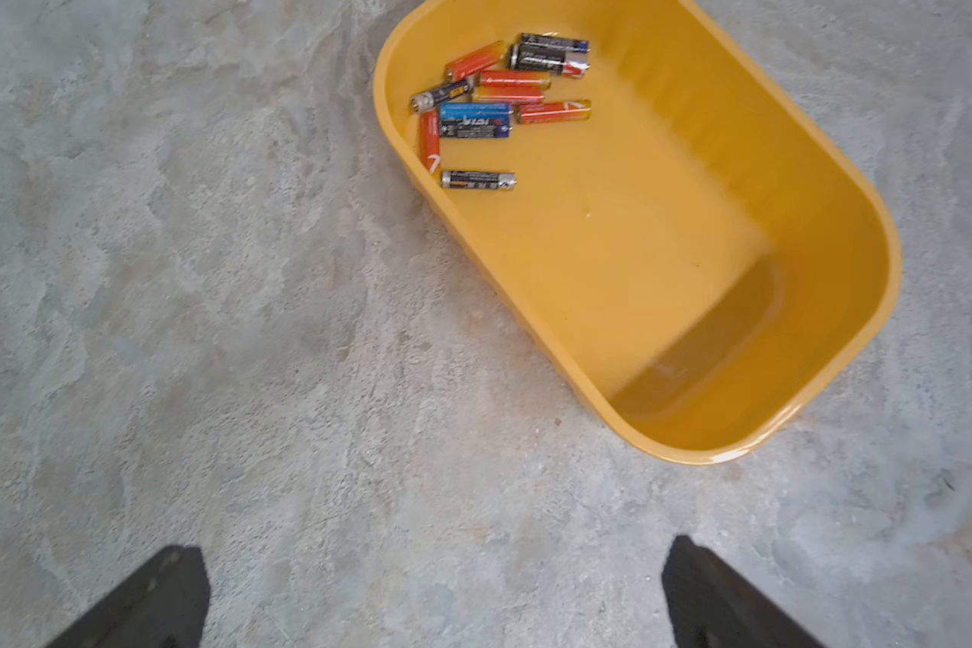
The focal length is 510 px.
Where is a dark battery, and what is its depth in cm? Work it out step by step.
Location: (542, 40)
Edge pixels: (519, 37), (590, 47)
Size in pixels = sqrt((590 - 519)^2 + (47 - 37)^2) = 72 px
Real size ≈ 4.4 cm
Distance = focal length * real size / size in pixels = 510 * 4.4 / 72 = 31.2 cm
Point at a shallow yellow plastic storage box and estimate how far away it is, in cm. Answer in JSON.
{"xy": [689, 247], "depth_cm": 29.1}
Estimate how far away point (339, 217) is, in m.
0.297
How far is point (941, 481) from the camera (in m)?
0.267
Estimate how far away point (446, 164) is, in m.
0.300
